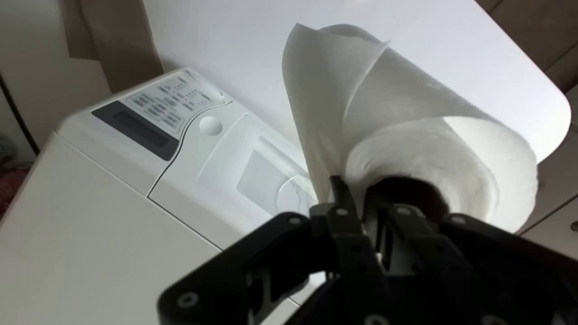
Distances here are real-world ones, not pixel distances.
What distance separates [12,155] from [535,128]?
98.6cm

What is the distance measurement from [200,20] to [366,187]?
495 millimetres

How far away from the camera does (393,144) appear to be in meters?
0.150

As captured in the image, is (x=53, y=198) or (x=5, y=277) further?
(x=5, y=277)

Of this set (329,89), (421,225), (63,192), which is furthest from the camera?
(63,192)

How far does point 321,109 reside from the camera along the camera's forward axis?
0.610 ft

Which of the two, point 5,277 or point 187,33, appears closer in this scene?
point 5,277

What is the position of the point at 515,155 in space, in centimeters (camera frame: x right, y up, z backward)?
(10.1, 0.3, -14.9)

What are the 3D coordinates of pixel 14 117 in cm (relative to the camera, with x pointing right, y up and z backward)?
(-53.7, 9.0, -64.4)

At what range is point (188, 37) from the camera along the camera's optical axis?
0.558 m

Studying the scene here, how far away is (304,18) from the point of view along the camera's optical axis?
0.530 metres

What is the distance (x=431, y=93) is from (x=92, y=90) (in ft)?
2.073

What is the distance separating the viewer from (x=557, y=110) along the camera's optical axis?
555 mm

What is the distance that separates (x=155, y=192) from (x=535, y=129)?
614 mm

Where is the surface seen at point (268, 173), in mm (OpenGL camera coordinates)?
(-35, -15, -516)

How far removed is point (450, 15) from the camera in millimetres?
509

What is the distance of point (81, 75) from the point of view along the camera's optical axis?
1.958ft

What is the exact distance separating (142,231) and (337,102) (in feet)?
0.869

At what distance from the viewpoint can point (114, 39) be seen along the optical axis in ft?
1.855

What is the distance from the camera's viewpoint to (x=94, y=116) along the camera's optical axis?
315mm

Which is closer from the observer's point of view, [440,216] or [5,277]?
[440,216]

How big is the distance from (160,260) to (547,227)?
40.21 inches

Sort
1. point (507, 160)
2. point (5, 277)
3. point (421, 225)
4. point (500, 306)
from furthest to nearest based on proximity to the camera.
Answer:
point (5, 277), point (507, 160), point (421, 225), point (500, 306)
